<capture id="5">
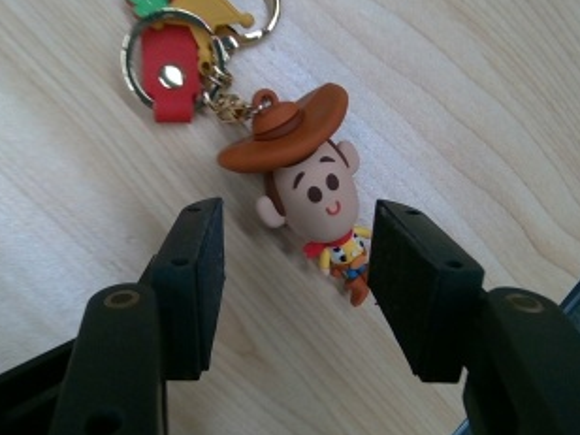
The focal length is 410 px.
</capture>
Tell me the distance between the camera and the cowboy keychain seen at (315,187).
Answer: The camera is 119mm from the cowboy keychain seen at (315,187).
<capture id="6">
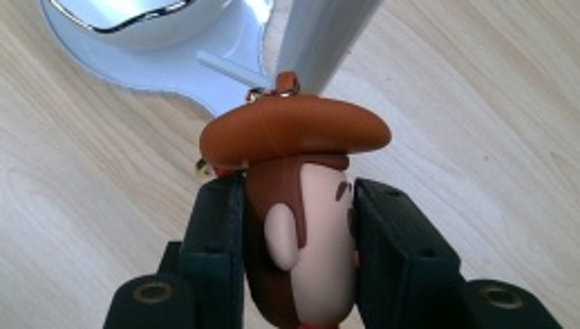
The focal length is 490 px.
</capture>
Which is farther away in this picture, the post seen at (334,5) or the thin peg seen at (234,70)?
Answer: The thin peg lies farther out.
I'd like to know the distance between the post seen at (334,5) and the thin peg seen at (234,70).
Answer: 128mm
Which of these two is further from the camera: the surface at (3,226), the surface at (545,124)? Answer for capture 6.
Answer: The surface at (545,124) sits farther back.
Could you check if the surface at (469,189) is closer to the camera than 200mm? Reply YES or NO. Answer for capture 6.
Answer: NO
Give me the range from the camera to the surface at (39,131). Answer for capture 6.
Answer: Around 336mm.
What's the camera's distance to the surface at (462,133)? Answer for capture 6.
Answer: It's roughly 377mm from the lens.
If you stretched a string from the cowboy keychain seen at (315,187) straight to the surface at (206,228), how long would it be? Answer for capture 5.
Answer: 42mm
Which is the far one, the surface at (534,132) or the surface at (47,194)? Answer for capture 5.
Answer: The surface at (534,132), by depth.
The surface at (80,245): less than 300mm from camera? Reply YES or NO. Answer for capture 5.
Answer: YES
